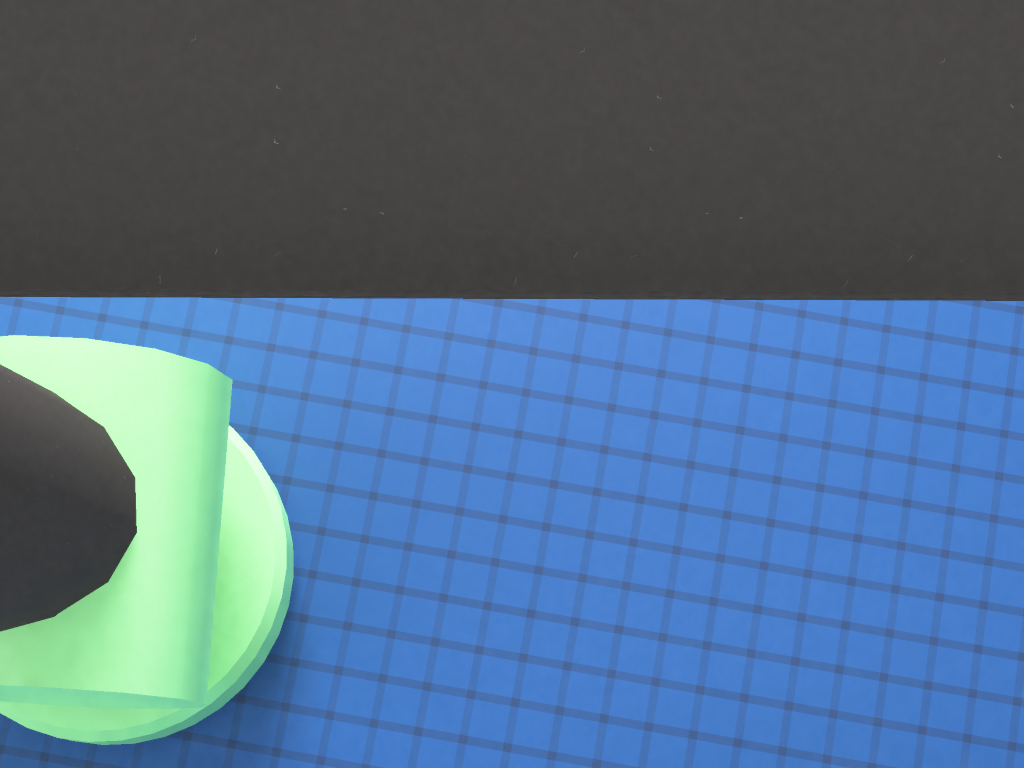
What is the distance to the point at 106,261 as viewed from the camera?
10.66 inches

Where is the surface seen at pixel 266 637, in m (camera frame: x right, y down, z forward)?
(-0.096, 0.100, 0.748)

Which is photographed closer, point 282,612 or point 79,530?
point 79,530

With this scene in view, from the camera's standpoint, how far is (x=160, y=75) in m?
0.251

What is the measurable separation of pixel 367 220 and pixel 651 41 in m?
0.047

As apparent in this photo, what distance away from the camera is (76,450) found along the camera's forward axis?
60.2cm

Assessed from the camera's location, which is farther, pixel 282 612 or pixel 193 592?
pixel 282 612

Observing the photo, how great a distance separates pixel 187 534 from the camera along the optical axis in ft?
2.167

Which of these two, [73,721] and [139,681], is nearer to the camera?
[139,681]

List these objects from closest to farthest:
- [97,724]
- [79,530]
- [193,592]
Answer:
[79,530] < [193,592] < [97,724]

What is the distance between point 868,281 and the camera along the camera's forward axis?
0.974 ft

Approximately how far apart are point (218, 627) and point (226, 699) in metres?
0.035

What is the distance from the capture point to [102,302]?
80.9 cm

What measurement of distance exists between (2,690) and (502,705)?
0.211 meters

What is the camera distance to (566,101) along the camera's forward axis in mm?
262

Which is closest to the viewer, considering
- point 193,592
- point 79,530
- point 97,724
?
point 79,530

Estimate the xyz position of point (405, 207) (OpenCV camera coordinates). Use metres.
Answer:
(-0.015, -0.025, 0.267)

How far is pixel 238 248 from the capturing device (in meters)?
0.271

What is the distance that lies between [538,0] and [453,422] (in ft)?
1.790

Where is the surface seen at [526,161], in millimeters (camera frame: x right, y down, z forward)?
(2, -31, 266)

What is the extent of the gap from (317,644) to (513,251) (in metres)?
0.520

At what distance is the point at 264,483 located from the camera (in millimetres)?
758

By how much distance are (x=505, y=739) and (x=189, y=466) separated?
19.0 centimetres
